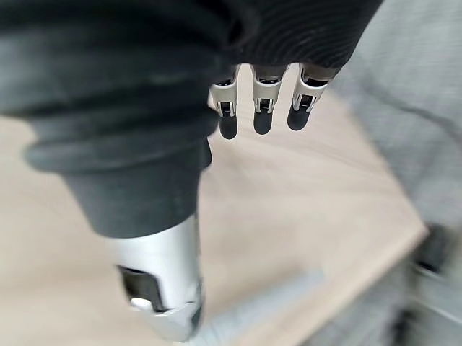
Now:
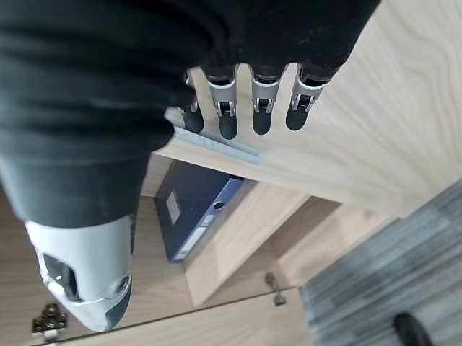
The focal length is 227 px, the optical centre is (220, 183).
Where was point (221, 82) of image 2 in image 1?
on the gripper
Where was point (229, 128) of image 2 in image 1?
on the gripper
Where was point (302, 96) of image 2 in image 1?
on the gripper
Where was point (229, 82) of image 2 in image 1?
on the gripper
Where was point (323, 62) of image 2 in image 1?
on the gripper
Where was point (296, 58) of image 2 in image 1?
on the gripper
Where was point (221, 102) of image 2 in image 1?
on the gripper
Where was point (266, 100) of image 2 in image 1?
on the gripper
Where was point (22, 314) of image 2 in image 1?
out of view
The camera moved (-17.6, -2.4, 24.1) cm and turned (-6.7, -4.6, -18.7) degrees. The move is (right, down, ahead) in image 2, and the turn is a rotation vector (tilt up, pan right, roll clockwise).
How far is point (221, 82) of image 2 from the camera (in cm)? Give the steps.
Match in image 1: it moves with the camera, so can't triangulate
Estimated depth ≈ 12.2 cm
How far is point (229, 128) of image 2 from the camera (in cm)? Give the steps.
Match in image 1: it moves with the camera, so can't triangulate
Estimated depth ≈ 16.0 cm
